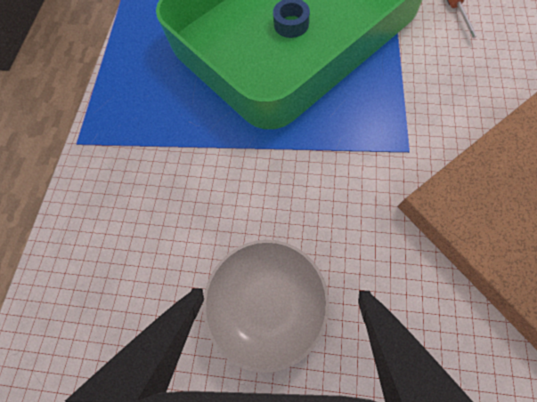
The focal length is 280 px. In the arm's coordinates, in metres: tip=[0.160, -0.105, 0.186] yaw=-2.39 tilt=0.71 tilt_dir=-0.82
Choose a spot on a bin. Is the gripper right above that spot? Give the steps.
Bin: pixel (276, 56)
Going straight down, the gripper lands at: (286, 298)
Gap right in the image ≈ -0.018 m
Gap up in the image ≈ 0.314 m
Image right, in the arm's axes = (cos(yaw), sin(yaw)) = (cos(-2.39), sin(-2.39)) = (-0.731, -0.683)
Image up, in the arm's axes = (-sin(yaw), cos(yaw)) = (0.683, -0.731)
Move = gap right × image right + gap up × image up = -0.018 × (-0.731, -0.683) + 0.314 × (0.683, -0.731) = (0.228, -0.217) m
New position = tip + move = (0.160, -0.105) + (0.228, -0.217) = (0.388, -0.322) m
Length of the move = √(0.228² + (-0.217)²) = 0.315 m
Lined up (within 0.02 m)? 0.315 ≥ 0.02, so no
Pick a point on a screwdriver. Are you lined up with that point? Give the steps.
Screwdriver: pixel (467, 22)
Going straight down, the gripper lands at: (286, 298)
Gap right in the image ≈ 0.239 m
Gap up in the image ≈ 0.358 m
Image right, in the arm's axes = (cos(yaw), sin(yaw)) = (cos(-2.39), sin(-2.39)) = (-0.731, -0.683)
Image up, in the arm's axes = (-sin(yaw), cos(yaw)) = (0.683, -0.731)
Move = gap right × image right + gap up × image up = 0.239 × (-0.731, -0.683) + 0.358 × (0.683, -0.731) = (0.070, -0.425) m
New position = tip + move = (0.160, -0.105) + (0.070, -0.425) = (0.230, -0.530) m
Length of the move = √(0.070² + (-0.425)²) = 0.431 m
Lined up (within 0.02 m)? 0.431 ≥ 0.02, so no
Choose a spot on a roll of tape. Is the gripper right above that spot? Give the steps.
Roll of tape: pixel (288, 11)
Going straight down, the gripper lands at: (286, 298)
Gap right in the image ≈ -0.001 m
Gap up in the image ≈ 0.386 m
Image right, in the arm's axes = (cos(yaw), sin(yaw)) = (cos(-2.39), sin(-2.39)) = (-0.731, -0.683)
Image up, in the arm's axes = (-sin(yaw), cos(yaw)) = (0.683, -0.731)
Move = gap right × image right + gap up × image up = -0.001 × (-0.731, -0.683) + 0.386 × (0.683, -0.731) = (0.264, -0.281) m
New position = tip + move = (0.160, -0.105) + (0.264, -0.281) = (0.424, -0.386) m
Length of the move = √(0.264² + (-0.281)²) = 0.386 m
Lined up (within 0.02 m)? 0.386 ≥ 0.02, so no
